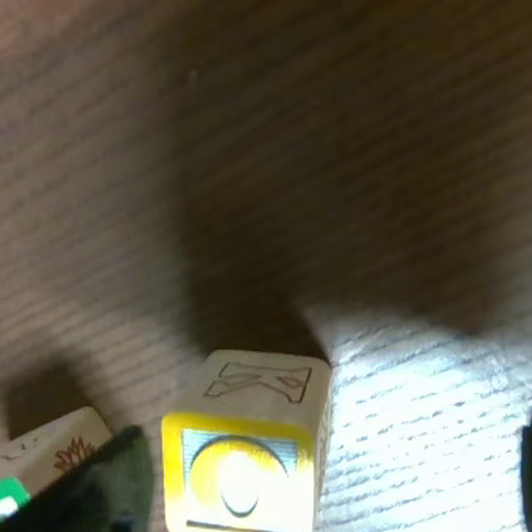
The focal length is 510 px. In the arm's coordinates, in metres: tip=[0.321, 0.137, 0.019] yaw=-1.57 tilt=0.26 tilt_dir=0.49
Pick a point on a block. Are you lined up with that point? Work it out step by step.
Block: pixel (245, 423)
Where the gripper would land: (324, 464)
Offset right in the picture ≈ -0.015 m
Offset up in the picture ≈ 0.009 m
Picture right, in the arm's axes = (cos(yaw), sin(yaw)) = (cos(-1.57), sin(-1.57)) = (0.001, -1.000)
Picture up, in the arm's axes = (-sin(yaw), cos(yaw)) = (1.000, 0.001)
Move = offset right × picture right + offset up × picture up = -0.015 × (0.001, -1.000) + 0.009 × (1.000, 0.001) = (0.009, 0.015) m
New position = tip + move = (0.321, 0.137) + (0.009, 0.015) = (0.330, 0.152) m
Distance to move = √(0.009² + 0.015²) = 0.017 m
Lined up (within 0.02 m)? 0.017 < 0.02, so yes
